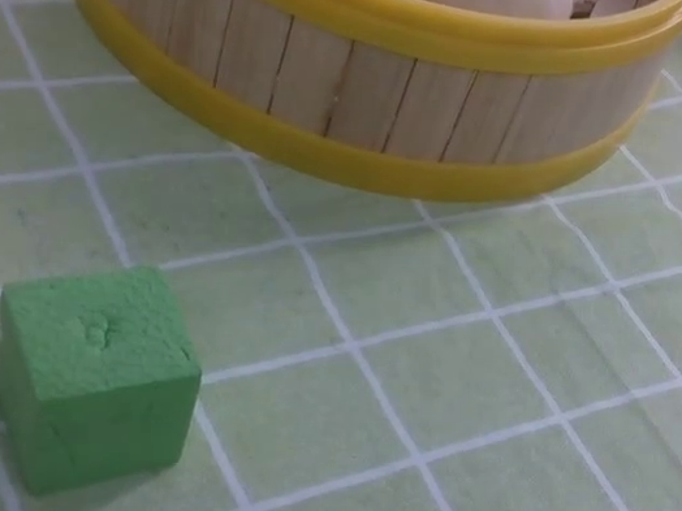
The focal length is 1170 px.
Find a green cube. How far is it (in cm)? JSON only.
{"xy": [94, 359], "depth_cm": 24.8}
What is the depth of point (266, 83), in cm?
34.5
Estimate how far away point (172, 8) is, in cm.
34.5
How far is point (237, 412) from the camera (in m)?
0.29
